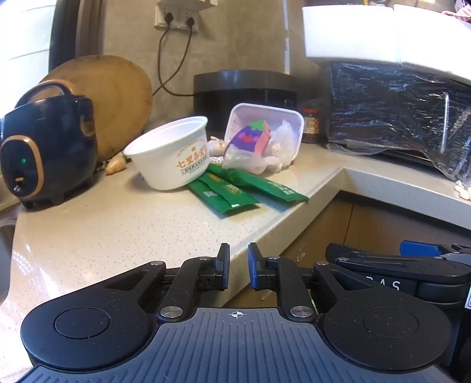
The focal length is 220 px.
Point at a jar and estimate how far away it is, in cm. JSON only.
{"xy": [310, 124], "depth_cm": 65.0}
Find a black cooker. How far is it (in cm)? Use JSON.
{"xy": [244, 88], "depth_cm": 52.2}
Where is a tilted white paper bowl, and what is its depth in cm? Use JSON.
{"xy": [170, 153], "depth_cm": 28.6}
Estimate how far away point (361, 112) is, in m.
0.478
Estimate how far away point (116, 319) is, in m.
0.052
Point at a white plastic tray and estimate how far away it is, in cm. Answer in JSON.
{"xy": [290, 117], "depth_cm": 44.4}
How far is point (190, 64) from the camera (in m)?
0.723
